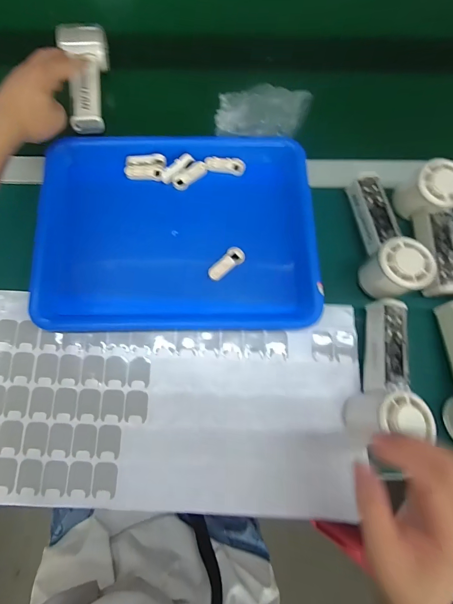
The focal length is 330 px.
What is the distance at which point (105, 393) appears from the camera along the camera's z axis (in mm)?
360

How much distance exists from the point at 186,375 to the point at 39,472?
18.5cm

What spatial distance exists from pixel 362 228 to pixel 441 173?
0.325 feet

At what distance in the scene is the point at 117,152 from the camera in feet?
1.35

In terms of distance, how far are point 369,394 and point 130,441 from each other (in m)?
0.26

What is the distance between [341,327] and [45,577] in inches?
20.39

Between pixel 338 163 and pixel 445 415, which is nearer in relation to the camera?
pixel 445 415

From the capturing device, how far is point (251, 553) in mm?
492

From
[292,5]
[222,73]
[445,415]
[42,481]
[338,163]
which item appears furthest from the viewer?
[222,73]

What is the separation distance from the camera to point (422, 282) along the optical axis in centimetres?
37.9

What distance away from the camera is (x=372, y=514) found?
0.27 m

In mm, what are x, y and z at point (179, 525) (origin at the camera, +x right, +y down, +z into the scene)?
(-71, 318, 483)

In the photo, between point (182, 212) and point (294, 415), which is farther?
point (182, 212)

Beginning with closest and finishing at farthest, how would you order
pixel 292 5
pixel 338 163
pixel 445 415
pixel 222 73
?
pixel 445 415 → pixel 338 163 → pixel 292 5 → pixel 222 73

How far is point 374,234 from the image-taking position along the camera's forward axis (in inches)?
16.29

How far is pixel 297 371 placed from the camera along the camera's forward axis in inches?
15.66

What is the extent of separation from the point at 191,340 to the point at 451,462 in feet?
0.80

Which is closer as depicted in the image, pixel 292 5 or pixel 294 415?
pixel 294 415

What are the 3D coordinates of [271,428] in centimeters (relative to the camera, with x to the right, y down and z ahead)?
(4.5, 13.7, 37.7)

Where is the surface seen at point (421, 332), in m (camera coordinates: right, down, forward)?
(0.231, 0.035, 0.442)

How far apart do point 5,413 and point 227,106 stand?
482 mm

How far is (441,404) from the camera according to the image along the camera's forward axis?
16.35 inches

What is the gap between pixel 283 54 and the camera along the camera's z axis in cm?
85.5
